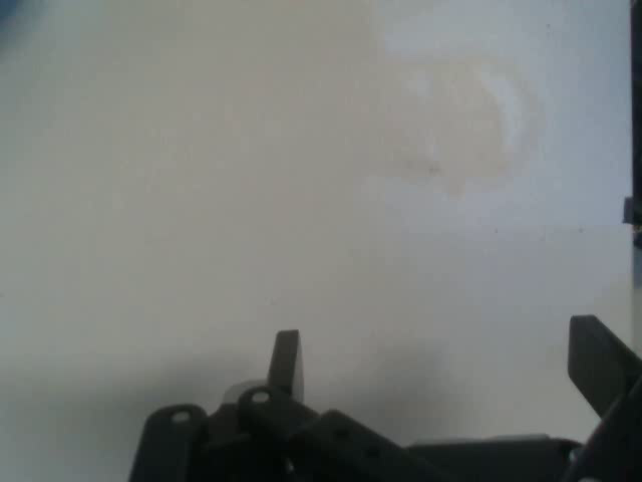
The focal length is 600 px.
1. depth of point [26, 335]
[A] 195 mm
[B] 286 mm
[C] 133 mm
B
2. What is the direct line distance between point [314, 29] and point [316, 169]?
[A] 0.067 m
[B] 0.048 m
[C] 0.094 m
A
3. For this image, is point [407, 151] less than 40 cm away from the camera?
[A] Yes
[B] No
A
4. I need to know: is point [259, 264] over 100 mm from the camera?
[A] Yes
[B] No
A
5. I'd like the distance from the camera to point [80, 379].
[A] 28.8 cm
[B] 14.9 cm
A
